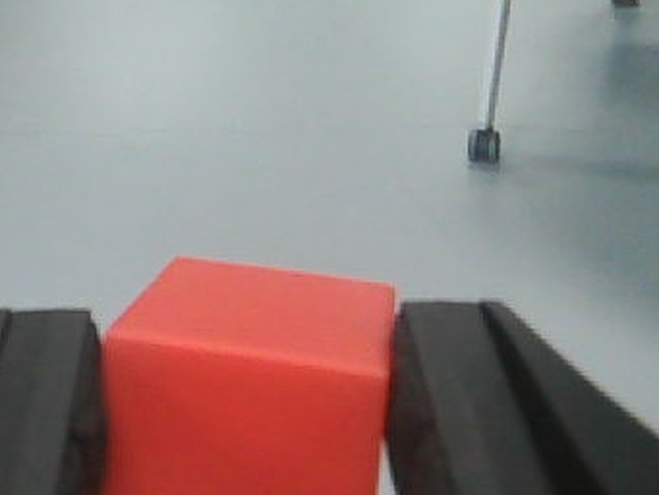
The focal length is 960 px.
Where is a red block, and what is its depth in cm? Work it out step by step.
Location: (246, 374)
Edges: (110, 427), (380, 449)
Span in the image = sqrt((380 - 110)^2 + (449 - 427)^2) = 271 px
Physical span ≈ 3.1 cm
Distance from the camera = focal length * physical span / span in the image = 960 * 3.1 / 271 = 11.0 cm
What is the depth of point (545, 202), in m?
1.459
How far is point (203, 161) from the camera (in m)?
1.539
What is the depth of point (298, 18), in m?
1.940
